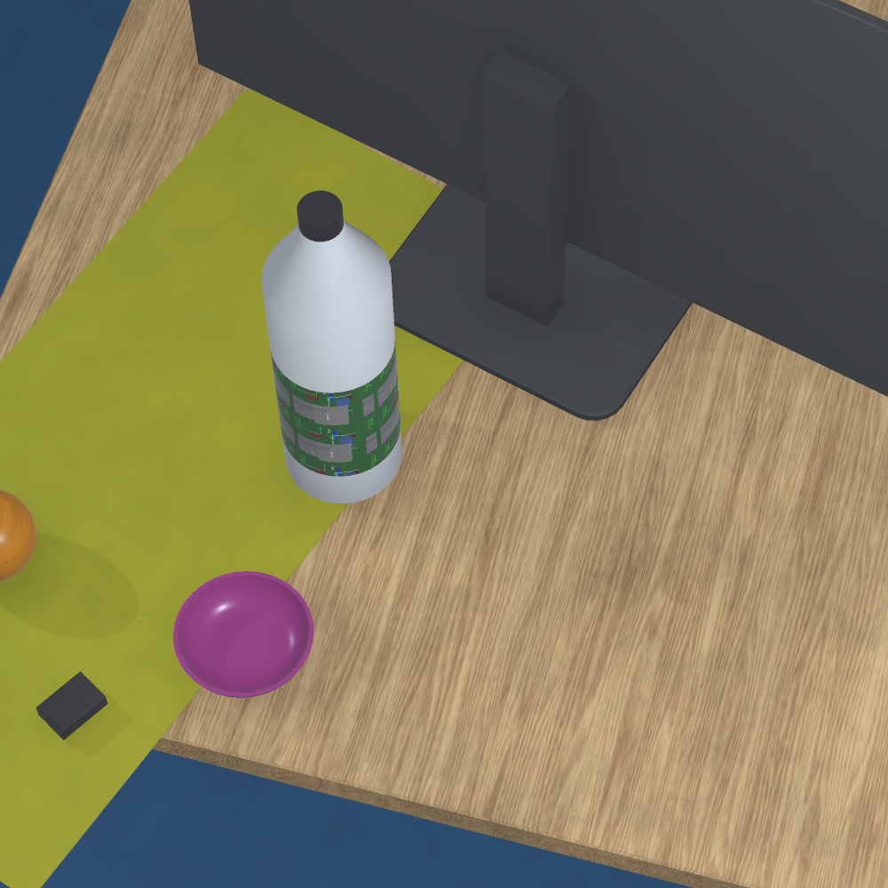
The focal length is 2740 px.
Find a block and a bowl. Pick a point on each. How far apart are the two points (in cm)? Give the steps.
Block: pixel (72, 705), depth ≈ 193.6 cm
Bowl: pixel (243, 634), depth ≈ 197.4 cm
Gap in the image plane ≈ 12.8 cm
Depth gap = 197.4 - 193.6 = 3.8 cm
Straight-line distance = √(gap in the image plane² + depth gap²) = √(12.8² + 3.8²) = 13.4 cm
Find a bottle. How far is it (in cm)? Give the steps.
Position in the image: (334, 354)
Opposite edges: (271, 351), (395, 342)
Apparent span = √((395 - 271)² + (351 - 342)²) = 124 px
True span ≈ 8.7 cm
Depth = focal length · true span / apparent span = 2740 · 8.7 / 124 = 192.2 cm
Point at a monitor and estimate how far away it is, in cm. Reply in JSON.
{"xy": [608, 163], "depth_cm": 193.1}
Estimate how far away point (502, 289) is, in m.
2.092
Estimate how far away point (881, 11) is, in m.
2.265
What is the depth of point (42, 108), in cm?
338.5
